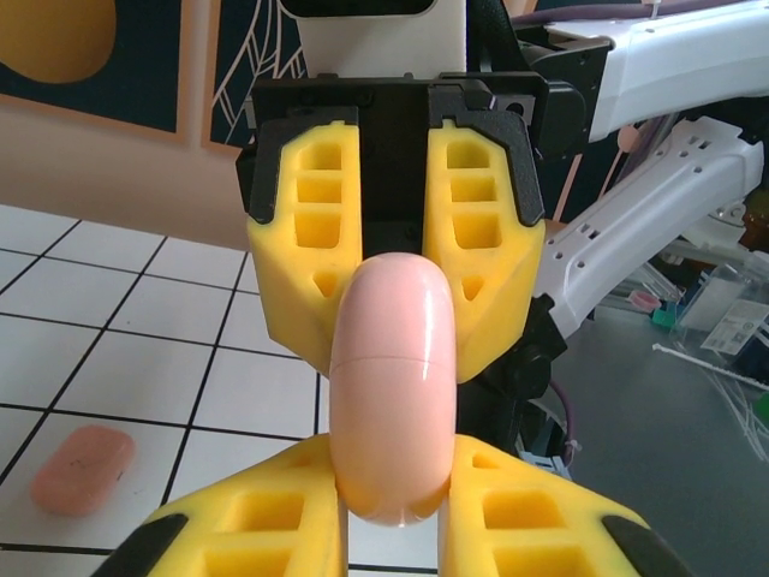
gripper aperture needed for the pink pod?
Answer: 2.0 cm
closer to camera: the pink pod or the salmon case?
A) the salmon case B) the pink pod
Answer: B) the pink pod
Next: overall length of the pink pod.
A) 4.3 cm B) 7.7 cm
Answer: A) 4.3 cm
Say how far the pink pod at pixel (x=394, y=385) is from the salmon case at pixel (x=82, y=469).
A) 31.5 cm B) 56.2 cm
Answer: A) 31.5 cm
